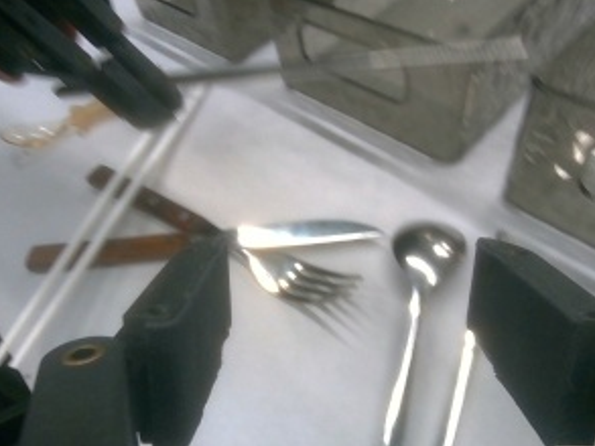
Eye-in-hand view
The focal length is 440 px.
<question>How much is the width of the fork at 299,282?</question>
<answer>22 mm</answer>
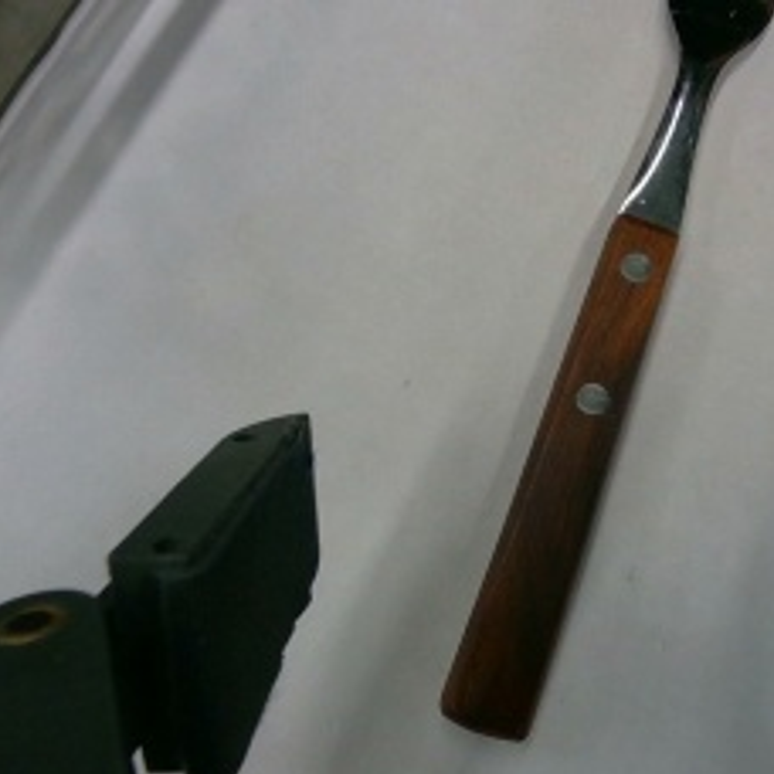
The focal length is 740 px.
<question>How much is the width of the wooden handle?</question>
<answer>14 mm</answer>
